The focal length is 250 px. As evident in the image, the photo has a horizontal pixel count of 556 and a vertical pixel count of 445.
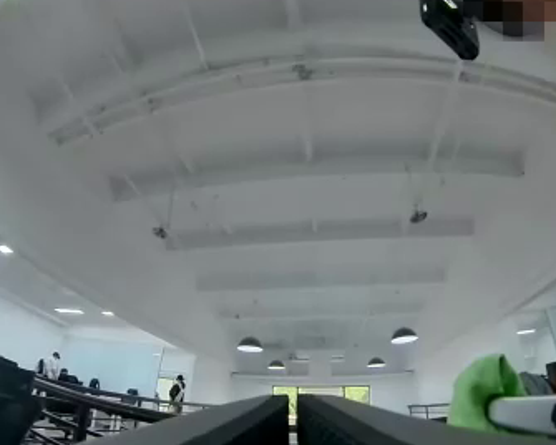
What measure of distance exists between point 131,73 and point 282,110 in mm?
1484

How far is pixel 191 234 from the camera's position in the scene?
4.326 meters

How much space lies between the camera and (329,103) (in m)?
2.411

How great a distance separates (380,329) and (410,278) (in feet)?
7.251

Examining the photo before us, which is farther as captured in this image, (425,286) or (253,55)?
(425,286)

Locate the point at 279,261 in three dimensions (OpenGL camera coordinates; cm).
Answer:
(2.9, -72.5, -461.5)

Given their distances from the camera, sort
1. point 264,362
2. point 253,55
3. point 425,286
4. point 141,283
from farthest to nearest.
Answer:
point 264,362 → point 425,286 → point 141,283 → point 253,55

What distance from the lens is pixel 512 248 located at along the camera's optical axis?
3626 mm

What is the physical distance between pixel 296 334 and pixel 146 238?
447.9cm

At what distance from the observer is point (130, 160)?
301.0 cm

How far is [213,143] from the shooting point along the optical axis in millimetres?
2864

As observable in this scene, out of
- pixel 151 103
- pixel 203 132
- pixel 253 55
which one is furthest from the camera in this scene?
pixel 203 132

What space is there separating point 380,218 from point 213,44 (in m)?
3.106

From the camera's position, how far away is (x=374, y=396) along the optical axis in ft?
18.447

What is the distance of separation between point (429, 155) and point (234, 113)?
88.76 inches

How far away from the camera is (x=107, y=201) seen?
329.1 centimetres

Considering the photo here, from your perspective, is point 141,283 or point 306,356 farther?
point 306,356

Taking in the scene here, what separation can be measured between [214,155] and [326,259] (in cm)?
267.1

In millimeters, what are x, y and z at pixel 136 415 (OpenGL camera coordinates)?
(-821, -1054, -1044)

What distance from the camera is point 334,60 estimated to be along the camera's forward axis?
1.918 m

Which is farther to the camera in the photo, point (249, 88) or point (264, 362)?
point (264, 362)

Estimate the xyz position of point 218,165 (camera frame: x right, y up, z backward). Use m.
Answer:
(-0.746, 0.729, -3.135)

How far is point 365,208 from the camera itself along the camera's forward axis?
11.654ft
